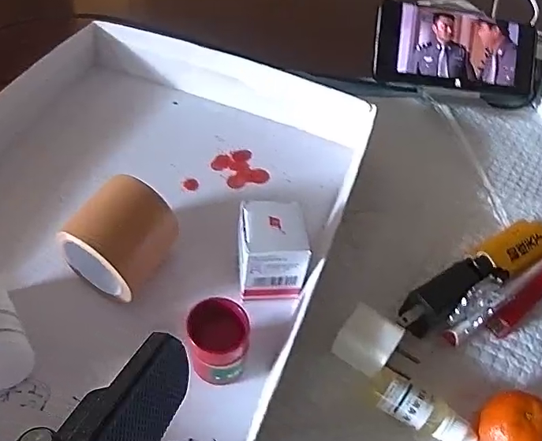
Q1. Give me the depth of point (33, 347). [inches]
A1. Somewhere near 9.3 inches.

Q2. How far is point (106, 196) from where the picture was taken in inches?
A2. I'd say 9.7 inches.

Q3. Depth to point (241, 163), please. [inches]
A3. That's 13.3 inches.

